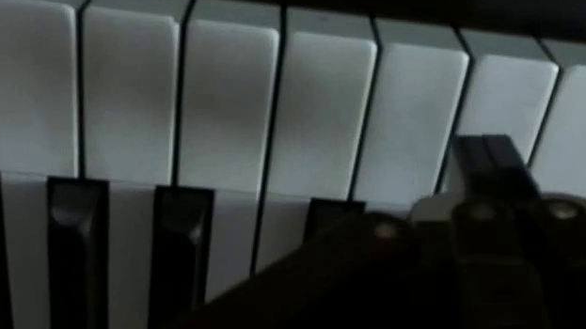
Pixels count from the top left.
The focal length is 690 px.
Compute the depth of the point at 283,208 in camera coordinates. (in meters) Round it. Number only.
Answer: 0.19
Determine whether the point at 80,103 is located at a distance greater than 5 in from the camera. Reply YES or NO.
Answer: YES
